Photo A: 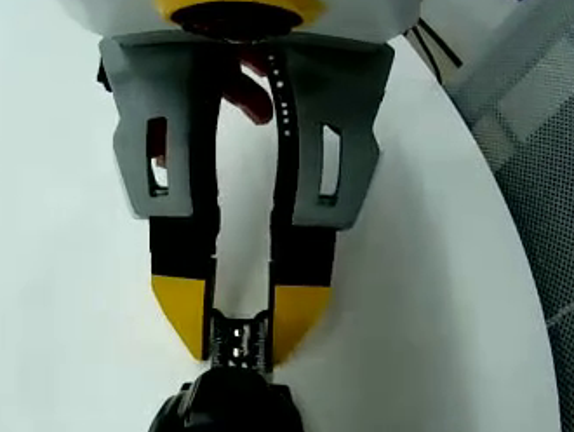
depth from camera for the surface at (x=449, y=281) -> Roughly 0.197 m from the viewpoint.
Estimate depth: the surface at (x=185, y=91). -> Estimated at 0.112 m.
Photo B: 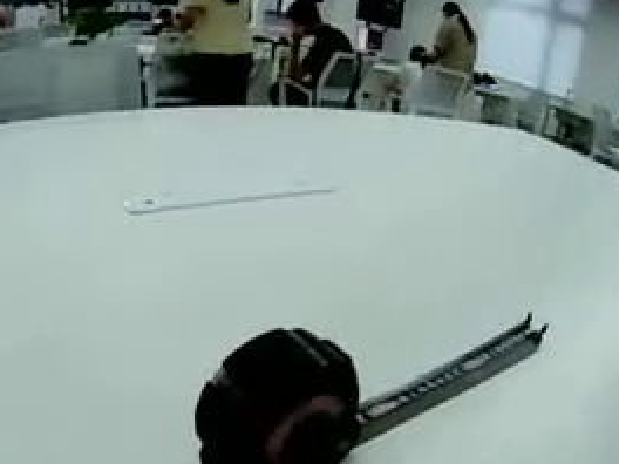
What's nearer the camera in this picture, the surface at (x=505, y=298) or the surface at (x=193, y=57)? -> Should be the surface at (x=505, y=298).
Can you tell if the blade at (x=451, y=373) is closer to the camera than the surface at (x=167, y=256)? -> yes
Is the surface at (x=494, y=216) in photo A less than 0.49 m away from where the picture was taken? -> yes
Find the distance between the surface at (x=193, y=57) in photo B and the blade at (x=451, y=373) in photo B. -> I get 3.242 m.
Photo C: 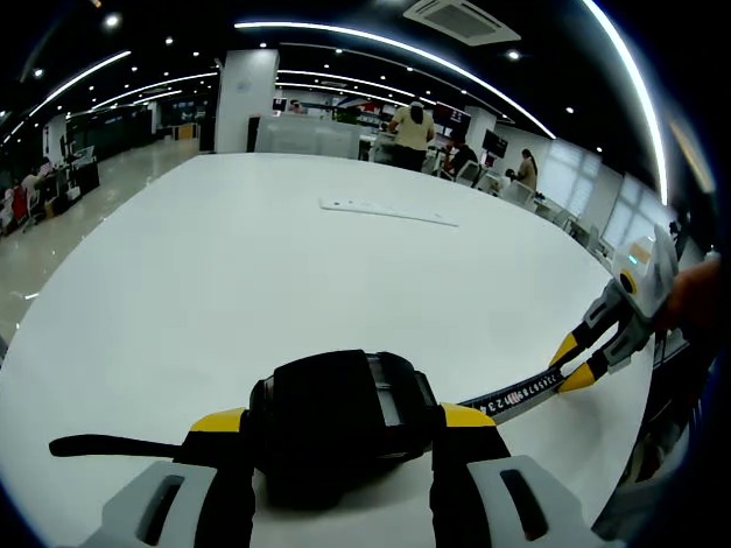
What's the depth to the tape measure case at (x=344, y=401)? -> Its depth is about 0.069 m.
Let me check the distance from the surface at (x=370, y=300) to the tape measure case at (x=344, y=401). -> It comes to 0.180 m.
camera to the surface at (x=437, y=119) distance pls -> Maybe 3.227 m.
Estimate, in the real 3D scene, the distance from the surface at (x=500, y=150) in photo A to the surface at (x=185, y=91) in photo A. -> Close to 0.276 m.
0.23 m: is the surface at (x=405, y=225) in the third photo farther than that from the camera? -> yes
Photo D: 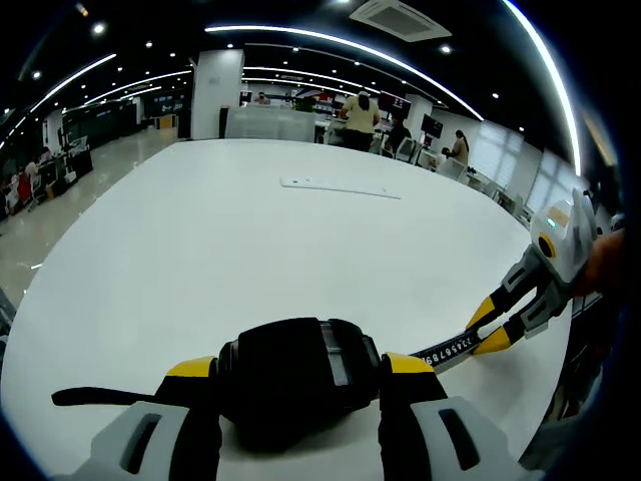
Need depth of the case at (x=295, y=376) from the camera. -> Maybe 0.070 m.
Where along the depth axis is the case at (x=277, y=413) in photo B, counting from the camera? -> Looks like 0.214 m.
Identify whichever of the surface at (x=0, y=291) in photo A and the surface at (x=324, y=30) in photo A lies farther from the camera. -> The surface at (x=0, y=291) in photo A is more distant.
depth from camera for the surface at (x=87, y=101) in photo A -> 0.268 m from the camera.
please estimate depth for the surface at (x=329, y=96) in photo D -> It's 5.095 m away.
